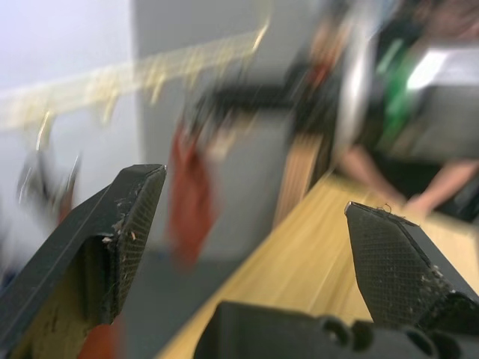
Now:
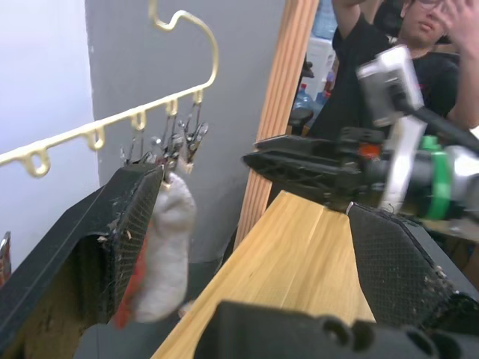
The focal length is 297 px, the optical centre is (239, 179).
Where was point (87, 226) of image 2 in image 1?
on the gripper
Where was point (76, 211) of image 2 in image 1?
on the gripper
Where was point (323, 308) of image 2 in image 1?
hidden
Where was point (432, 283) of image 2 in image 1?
on the gripper
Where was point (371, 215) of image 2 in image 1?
on the gripper
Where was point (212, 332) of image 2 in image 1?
on the gripper
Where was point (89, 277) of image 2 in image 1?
on the gripper
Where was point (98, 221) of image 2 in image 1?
on the gripper
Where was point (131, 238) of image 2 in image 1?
on the gripper
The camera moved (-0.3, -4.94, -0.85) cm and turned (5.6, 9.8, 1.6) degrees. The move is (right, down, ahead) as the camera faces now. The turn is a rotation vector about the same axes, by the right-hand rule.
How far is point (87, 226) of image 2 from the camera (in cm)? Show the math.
In image 1: it moves with the camera, so can't triangulate
Depth ≈ 6.2 cm
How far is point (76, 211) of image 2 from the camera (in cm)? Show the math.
In image 1: it moves with the camera, so can't triangulate
Depth ≈ 6.6 cm
